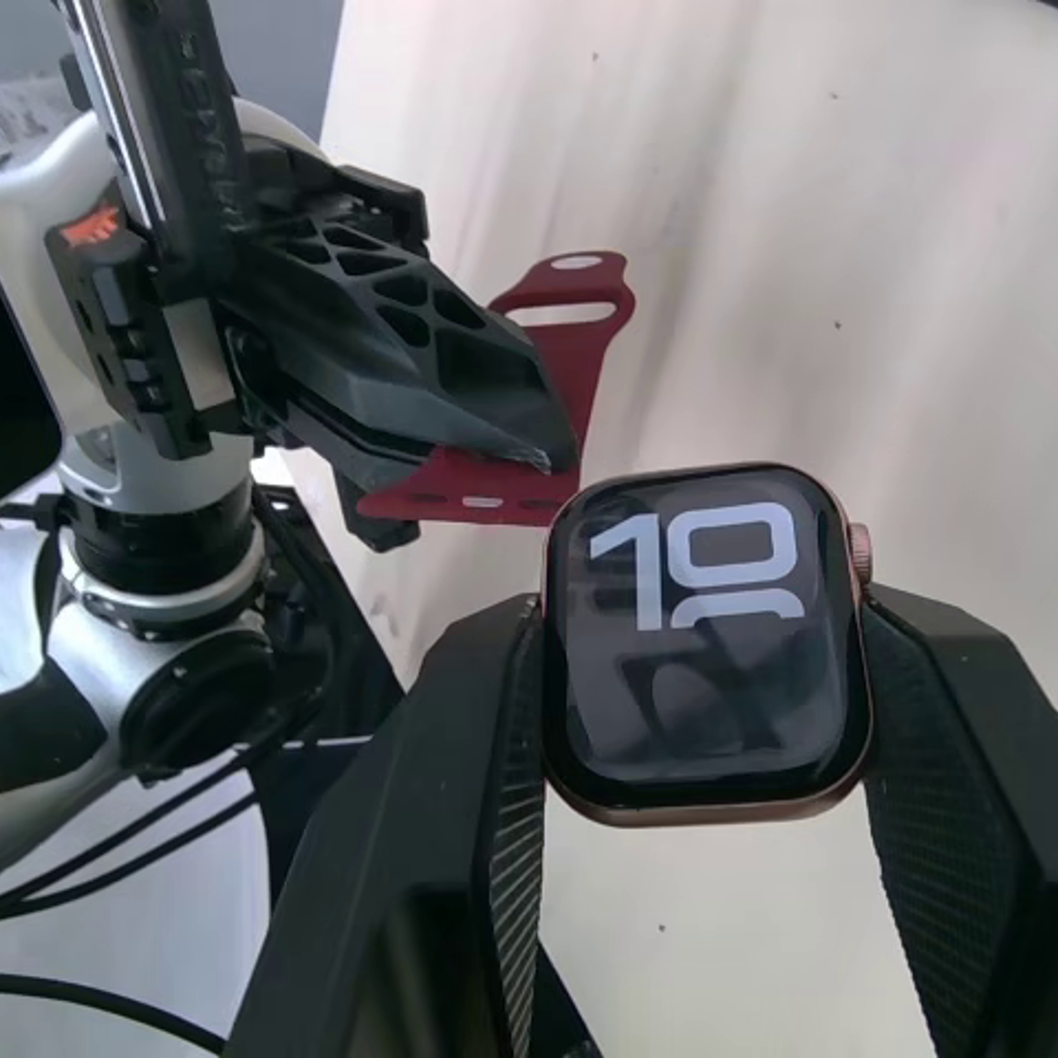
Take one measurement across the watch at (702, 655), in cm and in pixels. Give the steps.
Actual size ≈ 3.8 cm
Edges: (691, 469), (713, 823)
Apparent size = sqrt((713 - 691)^2 + (823 - 469)^2) = 355 px
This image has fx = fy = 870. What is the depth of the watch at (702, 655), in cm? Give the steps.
Distance = focal length * actual size / apparent size = 870 * 3.8 / 355 = 9.3 cm
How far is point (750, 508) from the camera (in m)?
0.10
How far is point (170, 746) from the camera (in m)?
0.32
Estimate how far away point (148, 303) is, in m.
0.13
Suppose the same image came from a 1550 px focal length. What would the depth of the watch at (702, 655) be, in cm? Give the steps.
Distance = focal length * actual size / apparent size = 1550 * 3.8 / 355 = 16.6 cm
